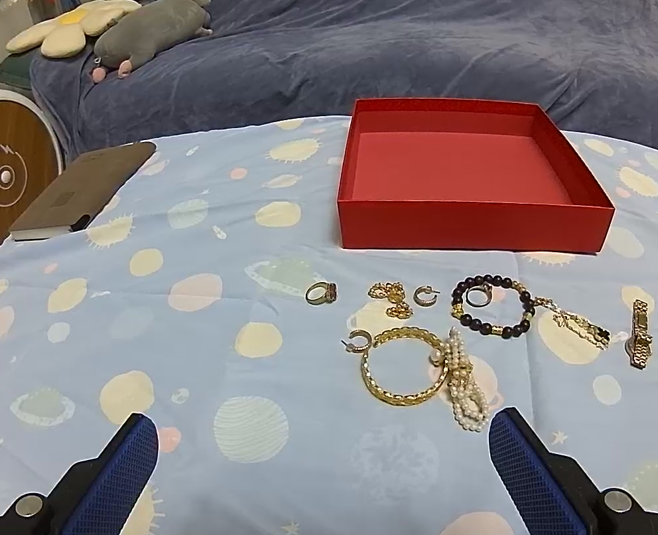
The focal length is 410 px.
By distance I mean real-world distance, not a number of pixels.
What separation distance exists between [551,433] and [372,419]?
11.5 centimetres

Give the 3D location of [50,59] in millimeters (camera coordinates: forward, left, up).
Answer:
(953, 868, 680)

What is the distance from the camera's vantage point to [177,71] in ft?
3.210

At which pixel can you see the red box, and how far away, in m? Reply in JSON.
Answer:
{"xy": [470, 229], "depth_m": 0.324}

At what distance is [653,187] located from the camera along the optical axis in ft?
1.305

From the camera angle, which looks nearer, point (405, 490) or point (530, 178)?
point (405, 490)

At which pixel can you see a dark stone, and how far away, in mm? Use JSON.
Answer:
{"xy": [322, 293], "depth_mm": 320}

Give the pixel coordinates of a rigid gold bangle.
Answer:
(405, 366)

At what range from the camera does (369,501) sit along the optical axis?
7.83 inches

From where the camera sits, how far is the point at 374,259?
0.342m

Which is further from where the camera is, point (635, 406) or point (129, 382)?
point (129, 382)

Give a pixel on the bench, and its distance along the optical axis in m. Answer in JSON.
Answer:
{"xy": [59, 362], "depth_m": 0.291}

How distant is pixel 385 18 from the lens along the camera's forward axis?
3.558ft

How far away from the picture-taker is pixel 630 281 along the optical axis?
0.966 feet

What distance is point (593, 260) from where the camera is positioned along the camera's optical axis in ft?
1.038

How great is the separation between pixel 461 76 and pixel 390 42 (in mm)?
193

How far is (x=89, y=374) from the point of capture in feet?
0.917

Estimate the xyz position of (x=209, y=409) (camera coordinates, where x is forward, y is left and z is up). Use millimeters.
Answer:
(252, 79, -92)

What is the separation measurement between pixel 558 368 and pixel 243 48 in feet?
3.513

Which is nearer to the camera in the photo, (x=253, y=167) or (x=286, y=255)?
(x=286, y=255)

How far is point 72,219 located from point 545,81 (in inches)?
39.12
